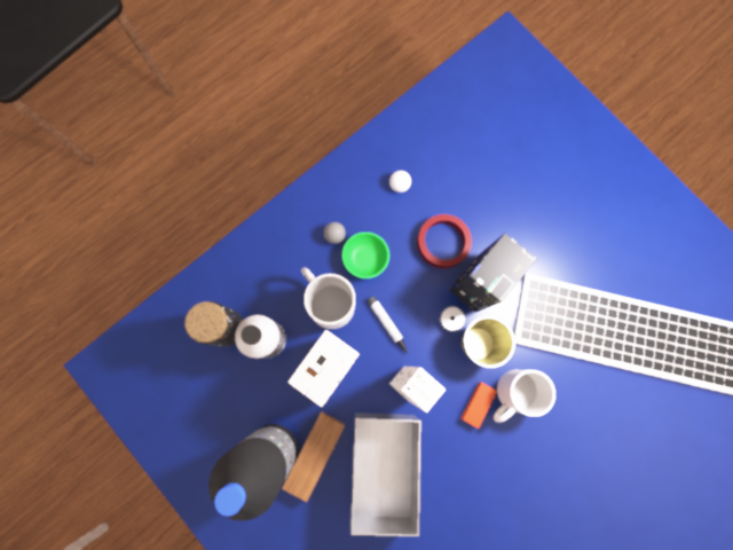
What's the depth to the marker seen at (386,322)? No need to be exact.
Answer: Approximately 86 centimeters.
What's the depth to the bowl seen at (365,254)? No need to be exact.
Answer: Approximately 90 centimeters.
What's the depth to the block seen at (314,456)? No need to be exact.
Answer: Approximately 81 centimeters.
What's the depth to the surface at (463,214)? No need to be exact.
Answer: Approximately 92 centimeters.
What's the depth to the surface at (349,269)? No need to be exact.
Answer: Approximately 86 centimeters.
